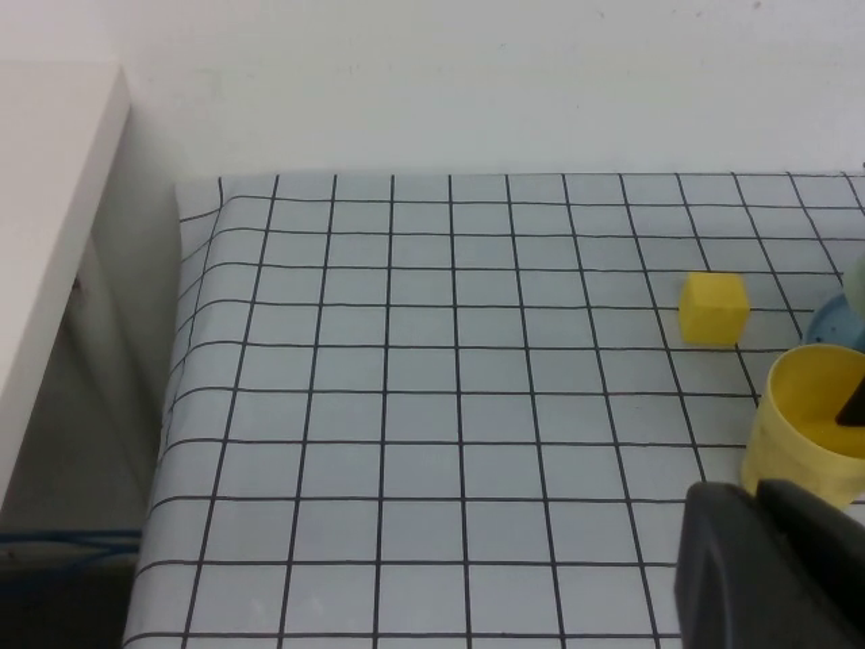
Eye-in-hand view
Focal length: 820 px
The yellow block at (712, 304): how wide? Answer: Roughly 0.049 metres.
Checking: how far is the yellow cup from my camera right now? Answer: Roughly 0.459 metres from the viewpoint.
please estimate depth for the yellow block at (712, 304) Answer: I'd estimate 0.574 metres.
